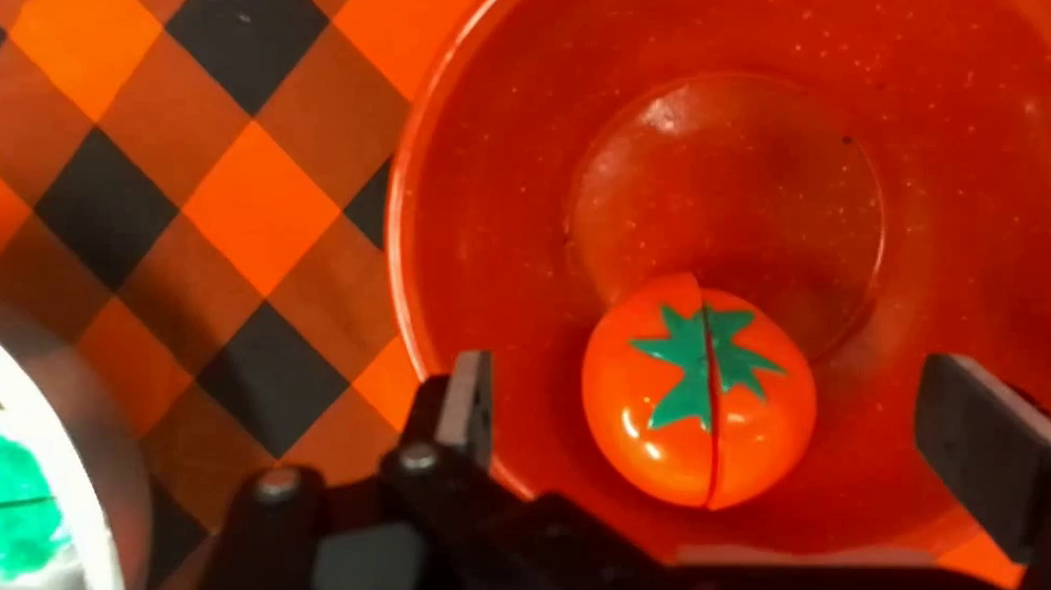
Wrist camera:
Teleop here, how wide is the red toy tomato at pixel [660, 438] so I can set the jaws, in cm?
That'd be about 6.0 cm.
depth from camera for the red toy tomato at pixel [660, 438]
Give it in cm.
Around 18.7 cm.
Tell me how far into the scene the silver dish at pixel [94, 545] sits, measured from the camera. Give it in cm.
Roughly 19.2 cm from the viewpoint.
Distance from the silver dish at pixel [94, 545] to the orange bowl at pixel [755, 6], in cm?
The distance is about 21.4 cm.
